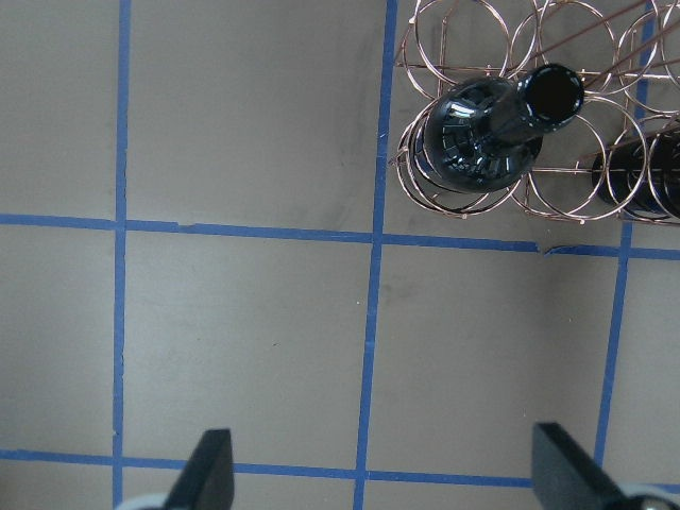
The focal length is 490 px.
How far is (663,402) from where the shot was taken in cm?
48.7

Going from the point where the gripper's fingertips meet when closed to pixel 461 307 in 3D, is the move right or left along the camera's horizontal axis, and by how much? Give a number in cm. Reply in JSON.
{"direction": "right", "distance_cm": 10.1}

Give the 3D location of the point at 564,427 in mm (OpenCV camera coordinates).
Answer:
(218, 176, 490)

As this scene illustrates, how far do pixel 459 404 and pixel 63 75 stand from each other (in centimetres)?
49.0

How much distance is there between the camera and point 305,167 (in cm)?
46.2

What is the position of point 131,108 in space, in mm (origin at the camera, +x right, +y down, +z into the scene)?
(-200, -133, 456)

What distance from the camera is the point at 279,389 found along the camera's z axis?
486mm

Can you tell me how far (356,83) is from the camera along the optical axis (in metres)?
0.45

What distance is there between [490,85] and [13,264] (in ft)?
1.51

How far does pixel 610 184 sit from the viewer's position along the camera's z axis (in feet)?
1.36

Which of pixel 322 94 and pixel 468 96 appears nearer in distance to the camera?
pixel 468 96

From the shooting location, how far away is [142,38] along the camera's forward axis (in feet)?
1.47

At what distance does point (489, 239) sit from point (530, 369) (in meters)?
0.14

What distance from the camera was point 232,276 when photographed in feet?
1.55

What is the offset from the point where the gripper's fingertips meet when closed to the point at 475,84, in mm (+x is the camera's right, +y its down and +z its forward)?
(66, -160, 132)

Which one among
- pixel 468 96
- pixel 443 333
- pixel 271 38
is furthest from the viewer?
pixel 443 333

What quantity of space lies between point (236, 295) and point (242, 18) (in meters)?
0.26

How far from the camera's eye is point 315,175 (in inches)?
18.23

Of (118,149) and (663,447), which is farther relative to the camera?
(663,447)

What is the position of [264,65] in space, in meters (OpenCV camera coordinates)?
(-0.076, -0.172, 0.452)

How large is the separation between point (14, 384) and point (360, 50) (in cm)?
46.8

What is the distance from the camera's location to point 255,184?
0.46 m

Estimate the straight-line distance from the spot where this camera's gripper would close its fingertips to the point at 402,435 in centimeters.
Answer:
35.6

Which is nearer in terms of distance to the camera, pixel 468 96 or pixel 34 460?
pixel 468 96

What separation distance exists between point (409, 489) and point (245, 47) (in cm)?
45.8

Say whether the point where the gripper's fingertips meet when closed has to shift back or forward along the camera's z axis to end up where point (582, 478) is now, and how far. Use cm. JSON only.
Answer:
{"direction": "back", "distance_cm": 4.5}

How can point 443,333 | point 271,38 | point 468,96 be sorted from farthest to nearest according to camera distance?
point 443,333
point 271,38
point 468,96
